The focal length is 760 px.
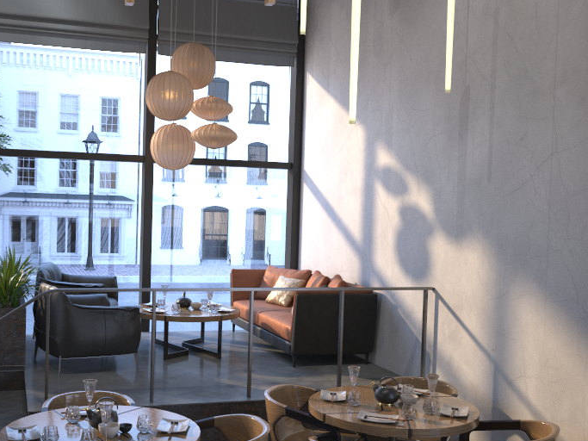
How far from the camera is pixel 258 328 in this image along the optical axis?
8.00 metres

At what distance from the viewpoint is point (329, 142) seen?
8.58 metres

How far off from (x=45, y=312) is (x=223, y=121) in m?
20.5

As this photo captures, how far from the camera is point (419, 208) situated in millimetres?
6709

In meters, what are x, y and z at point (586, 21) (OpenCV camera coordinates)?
(1.82, -1.23, 4.88)

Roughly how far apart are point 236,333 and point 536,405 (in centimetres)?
431

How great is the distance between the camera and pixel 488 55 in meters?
5.83

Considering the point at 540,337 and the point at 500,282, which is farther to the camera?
the point at 500,282

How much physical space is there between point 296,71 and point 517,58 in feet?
13.6

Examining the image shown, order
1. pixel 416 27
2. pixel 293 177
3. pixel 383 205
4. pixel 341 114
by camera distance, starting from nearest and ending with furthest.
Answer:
1. pixel 416 27
2. pixel 383 205
3. pixel 341 114
4. pixel 293 177

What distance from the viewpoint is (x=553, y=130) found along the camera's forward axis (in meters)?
5.14

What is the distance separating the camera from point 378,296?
7.38m

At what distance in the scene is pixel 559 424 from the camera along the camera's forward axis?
5002mm

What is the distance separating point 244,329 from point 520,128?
4102 millimetres

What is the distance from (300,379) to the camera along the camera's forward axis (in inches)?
260

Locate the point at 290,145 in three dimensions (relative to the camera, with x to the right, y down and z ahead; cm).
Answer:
(-5, -93, 944)

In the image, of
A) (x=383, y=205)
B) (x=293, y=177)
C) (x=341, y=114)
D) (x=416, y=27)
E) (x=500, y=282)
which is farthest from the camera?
(x=293, y=177)

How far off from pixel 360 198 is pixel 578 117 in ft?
10.3

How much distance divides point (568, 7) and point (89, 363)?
489 cm

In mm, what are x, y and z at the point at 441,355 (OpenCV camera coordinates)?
(1204, 1106, 6323)

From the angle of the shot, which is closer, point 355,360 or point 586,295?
point 586,295

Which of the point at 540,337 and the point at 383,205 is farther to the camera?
the point at 383,205

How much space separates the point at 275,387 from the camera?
537 cm
